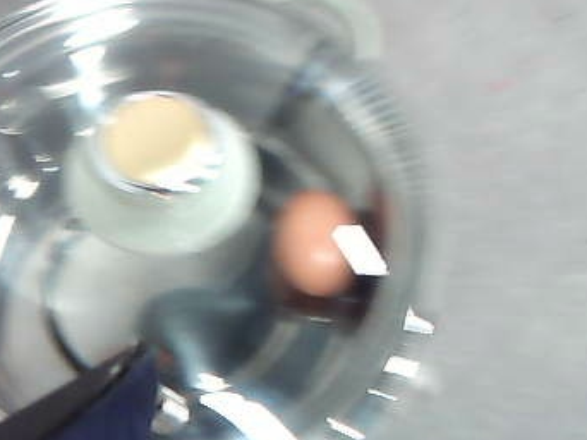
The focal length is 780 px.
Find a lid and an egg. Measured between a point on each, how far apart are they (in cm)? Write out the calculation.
Lid: pixel (169, 167), depth ≈ 28.8 cm
Egg: pixel (309, 262), depth ≈ 40.7 cm
Offset in the image plane ≈ 6.0 cm
Depth offset = 40.7 - 28.8 = 11.9 cm
Straight-line distance = √(offset in the image plane² + depth offset²) = √(6.0² + 11.9²) = 13.3 cm
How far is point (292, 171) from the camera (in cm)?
45.4
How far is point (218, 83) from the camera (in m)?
0.411
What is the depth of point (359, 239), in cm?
41.8
